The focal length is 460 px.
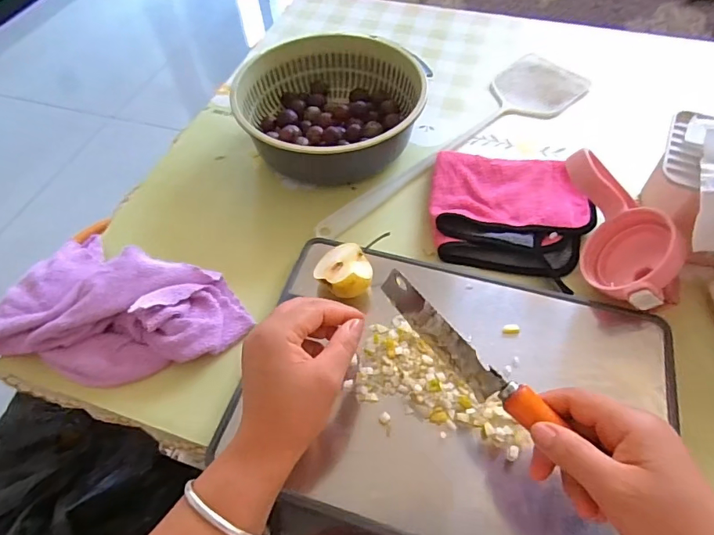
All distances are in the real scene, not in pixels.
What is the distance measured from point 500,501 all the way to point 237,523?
0.750 feet

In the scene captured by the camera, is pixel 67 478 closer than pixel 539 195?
No

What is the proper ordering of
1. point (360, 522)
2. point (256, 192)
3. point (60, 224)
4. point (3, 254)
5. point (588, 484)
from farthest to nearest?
point (60, 224), point (3, 254), point (256, 192), point (360, 522), point (588, 484)

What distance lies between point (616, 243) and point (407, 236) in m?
0.205

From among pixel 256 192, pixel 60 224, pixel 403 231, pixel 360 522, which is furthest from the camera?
pixel 60 224

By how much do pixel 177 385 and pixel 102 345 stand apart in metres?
0.080

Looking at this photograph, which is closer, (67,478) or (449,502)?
(449,502)

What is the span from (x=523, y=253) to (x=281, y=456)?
305 millimetres

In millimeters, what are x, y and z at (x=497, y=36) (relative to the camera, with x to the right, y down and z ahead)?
(220, -363, 728)

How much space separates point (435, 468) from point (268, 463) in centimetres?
17.7

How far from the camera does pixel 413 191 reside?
54.2 centimetres

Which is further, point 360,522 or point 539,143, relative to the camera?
point 539,143

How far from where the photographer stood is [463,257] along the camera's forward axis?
478 millimetres

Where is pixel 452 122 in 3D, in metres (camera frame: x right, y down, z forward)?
(0.128, -0.194, 0.619)

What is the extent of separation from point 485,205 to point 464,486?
281mm

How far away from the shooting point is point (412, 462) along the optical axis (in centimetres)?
41.8

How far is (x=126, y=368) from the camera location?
0.412 meters

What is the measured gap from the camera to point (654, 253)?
1.403ft

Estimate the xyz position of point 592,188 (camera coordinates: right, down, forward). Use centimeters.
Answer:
(22.9, -7.7, 45.1)

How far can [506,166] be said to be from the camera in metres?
0.530

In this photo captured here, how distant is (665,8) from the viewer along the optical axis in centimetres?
99.7

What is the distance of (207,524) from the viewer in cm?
28.8

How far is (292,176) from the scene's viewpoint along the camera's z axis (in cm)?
56.6
